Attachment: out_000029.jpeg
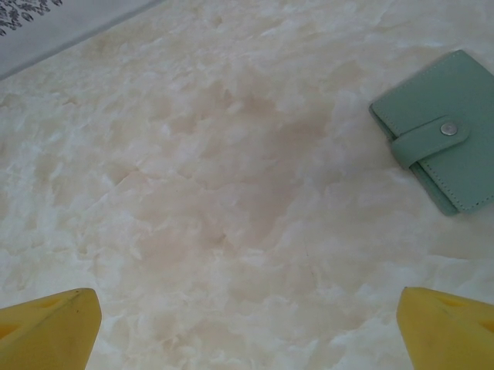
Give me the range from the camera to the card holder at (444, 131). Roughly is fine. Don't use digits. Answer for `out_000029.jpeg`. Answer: eight inches
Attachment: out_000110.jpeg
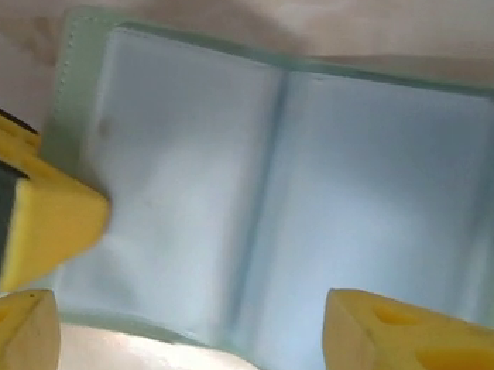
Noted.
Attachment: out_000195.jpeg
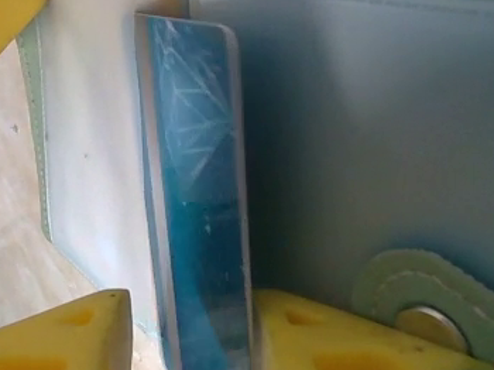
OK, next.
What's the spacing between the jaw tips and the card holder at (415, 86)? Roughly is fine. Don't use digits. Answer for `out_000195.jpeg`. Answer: two inches
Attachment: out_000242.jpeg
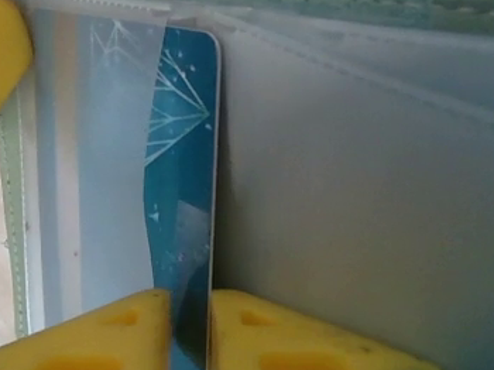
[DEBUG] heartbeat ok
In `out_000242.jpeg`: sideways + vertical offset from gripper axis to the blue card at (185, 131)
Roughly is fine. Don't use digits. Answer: zero inches left and one inch up
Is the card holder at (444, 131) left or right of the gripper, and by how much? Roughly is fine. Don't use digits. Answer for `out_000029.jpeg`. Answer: five inches right
